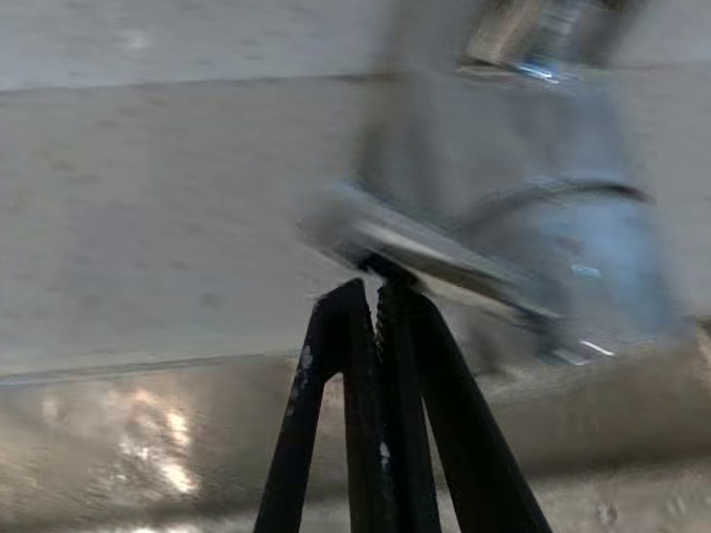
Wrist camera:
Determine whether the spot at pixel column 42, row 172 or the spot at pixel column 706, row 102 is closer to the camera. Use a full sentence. Of the spot at pixel column 706, row 102 and the spot at pixel column 42, row 172, the one nearer the lens is the spot at pixel column 42, row 172.
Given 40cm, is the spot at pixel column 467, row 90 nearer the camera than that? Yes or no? yes
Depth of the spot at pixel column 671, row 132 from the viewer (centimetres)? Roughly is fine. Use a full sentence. Seen from the camera, the spot at pixel column 671, row 132 lies at a depth of 31cm.
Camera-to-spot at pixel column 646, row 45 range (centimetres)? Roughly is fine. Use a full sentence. Along the camera's viewing axis, the spot at pixel column 646, row 45 is 29cm out.
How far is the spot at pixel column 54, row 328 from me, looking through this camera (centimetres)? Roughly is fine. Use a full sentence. The spot at pixel column 54, row 328 appears at a camera distance of 24cm.
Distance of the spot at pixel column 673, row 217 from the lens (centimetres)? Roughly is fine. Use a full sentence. From the lens, the spot at pixel column 673, row 217 is about 30cm away.
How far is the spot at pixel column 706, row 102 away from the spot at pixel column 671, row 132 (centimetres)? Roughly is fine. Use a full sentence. The segment joining the spot at pixel column 706, row 102 and the spot at pixel column 671, row 132 has a length of 2cm.
